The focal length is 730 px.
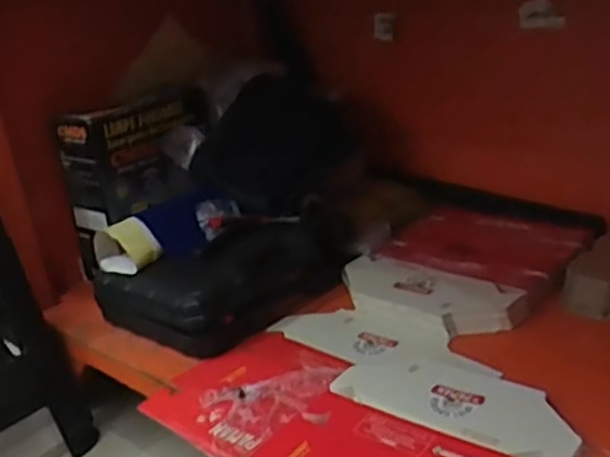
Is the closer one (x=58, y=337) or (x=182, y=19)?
(x=58, y=337)

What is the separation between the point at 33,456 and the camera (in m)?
1.232

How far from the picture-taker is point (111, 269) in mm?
1151

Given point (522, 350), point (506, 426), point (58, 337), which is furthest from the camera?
point (58, 337)

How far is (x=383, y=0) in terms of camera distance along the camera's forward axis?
136.4 centimetres

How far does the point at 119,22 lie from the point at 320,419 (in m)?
0.903

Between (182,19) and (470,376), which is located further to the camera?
(182,19)

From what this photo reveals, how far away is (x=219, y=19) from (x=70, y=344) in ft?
2.198

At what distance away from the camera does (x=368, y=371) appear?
2.991ft

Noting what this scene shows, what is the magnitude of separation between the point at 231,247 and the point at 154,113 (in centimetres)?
32.0

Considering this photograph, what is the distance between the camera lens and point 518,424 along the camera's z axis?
79.3 centimetres

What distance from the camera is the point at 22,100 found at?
4.407 ft

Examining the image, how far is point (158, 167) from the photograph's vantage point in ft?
4.199

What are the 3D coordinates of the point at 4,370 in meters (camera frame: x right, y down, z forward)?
(-0.458, 0.216, 1.092)

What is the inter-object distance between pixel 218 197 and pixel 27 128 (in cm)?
40.7

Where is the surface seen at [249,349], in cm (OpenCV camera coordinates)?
(-8.2, 17.7, 106.0)

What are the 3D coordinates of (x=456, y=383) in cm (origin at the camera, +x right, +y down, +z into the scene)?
(18.6, 19.1, 90.2)

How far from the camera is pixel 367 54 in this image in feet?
4.669

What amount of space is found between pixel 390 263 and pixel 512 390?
38.5cm

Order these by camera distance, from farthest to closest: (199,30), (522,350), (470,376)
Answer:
(199,30) > (522,350) > (470,376)

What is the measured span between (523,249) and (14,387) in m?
0.815

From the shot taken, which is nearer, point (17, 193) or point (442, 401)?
point (442, 401)

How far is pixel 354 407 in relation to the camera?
85.7 centimetres
